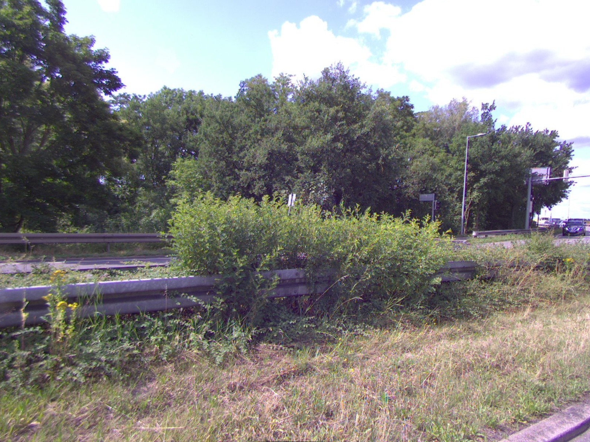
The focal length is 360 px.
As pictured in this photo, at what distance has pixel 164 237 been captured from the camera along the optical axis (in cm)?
357

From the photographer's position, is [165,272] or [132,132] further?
[132,132]

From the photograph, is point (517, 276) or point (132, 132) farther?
point (132, 132)

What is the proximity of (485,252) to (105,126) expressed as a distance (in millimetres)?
13444

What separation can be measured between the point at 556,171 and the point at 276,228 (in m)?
48.8

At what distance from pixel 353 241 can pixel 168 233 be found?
2.21 meters

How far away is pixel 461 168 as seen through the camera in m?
36.3

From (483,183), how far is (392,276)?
111 ft

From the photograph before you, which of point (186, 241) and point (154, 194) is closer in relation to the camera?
point (186, 241)

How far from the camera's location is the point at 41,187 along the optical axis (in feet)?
46.1

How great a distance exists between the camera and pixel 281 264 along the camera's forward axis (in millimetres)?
4555

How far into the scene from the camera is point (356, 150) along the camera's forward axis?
78.1ft

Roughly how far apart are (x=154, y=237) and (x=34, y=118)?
12.3 meters

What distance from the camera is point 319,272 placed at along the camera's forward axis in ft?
13.7

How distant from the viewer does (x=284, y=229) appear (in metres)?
4.05

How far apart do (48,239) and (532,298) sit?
43.9ft

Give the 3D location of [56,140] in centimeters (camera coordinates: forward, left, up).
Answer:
(1313, 864, 281)

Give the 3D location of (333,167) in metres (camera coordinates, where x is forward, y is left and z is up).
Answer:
(24.90, -2.62, 3.53)

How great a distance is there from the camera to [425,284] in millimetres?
5098

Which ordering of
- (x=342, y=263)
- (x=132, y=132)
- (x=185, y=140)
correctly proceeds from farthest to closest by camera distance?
(x=185, y=140) → (x=132, y=132) → (x=342, y=263)

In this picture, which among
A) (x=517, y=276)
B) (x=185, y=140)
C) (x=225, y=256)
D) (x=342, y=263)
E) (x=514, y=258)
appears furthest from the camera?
(x=185, y=140)

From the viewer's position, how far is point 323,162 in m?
21.9

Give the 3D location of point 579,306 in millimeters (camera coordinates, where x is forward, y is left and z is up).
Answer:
(5778, -4507, -1310)
